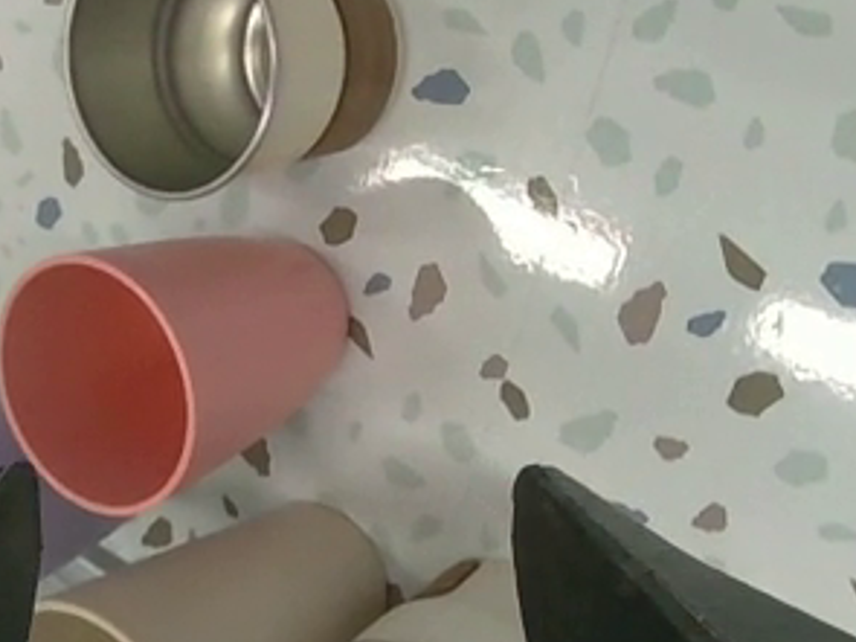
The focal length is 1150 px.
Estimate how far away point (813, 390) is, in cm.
32.0
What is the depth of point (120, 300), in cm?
36.9
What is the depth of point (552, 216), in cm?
35.1
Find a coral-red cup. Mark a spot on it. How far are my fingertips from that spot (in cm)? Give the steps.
Where the fingertips would meet: at (273, 492), depth ≈ 14.9 cm
Coral-red cup: at (117, 425), depth ≈ 37.1 cm
Ahead = object depth − fingertip depth = 37.1 − 14.9 = 22.2 cm
Right of the fingertips ≈ -5.3 cm
Down from the fingertips ≈ 0.5 cm
Distance = √(ahead² + right² + down²) = √(22.2² + (-5.3)² + 0.5²) = 22.8 cm
